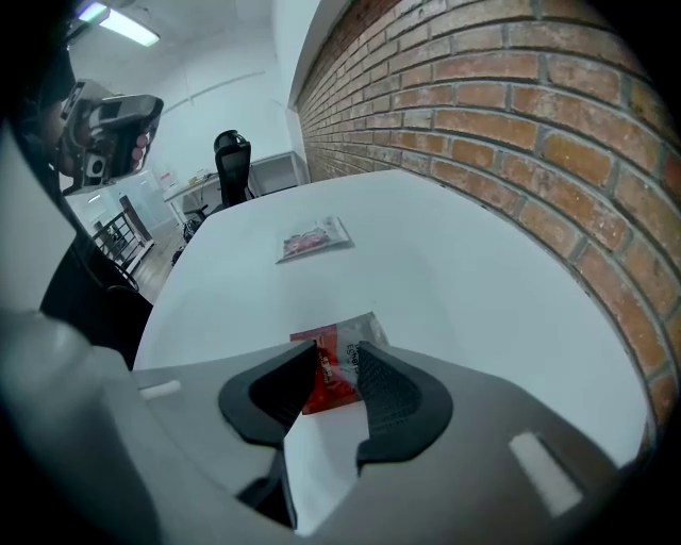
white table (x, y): (479, 277)
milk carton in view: no
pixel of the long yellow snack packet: not in view
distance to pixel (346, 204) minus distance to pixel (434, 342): 17.6 centimetres
